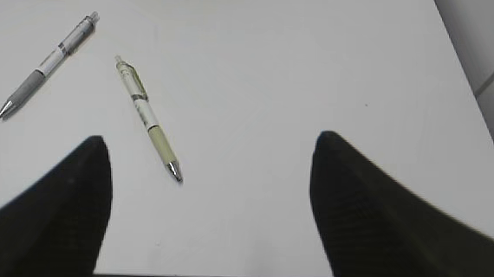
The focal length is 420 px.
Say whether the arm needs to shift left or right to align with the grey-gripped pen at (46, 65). Left
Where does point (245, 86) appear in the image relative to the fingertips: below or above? Above
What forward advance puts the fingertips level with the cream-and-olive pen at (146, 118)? 232 millimeters
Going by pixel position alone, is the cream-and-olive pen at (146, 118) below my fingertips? No
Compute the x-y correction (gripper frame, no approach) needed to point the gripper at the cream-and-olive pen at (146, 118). Left: 56 millimeters, down: 116 millimeters
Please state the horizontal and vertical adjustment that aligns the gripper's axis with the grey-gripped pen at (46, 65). Left: 155 millimeters, down: 84 millimeters
